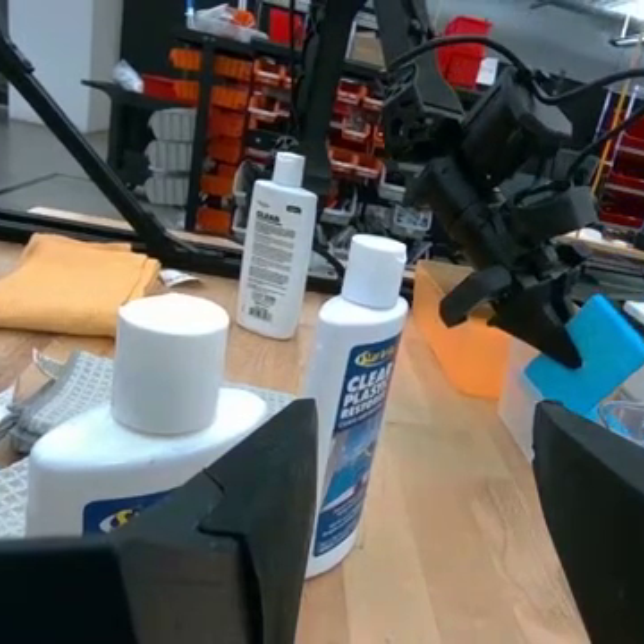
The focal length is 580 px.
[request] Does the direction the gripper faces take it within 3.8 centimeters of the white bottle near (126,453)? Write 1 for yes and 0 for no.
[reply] 0
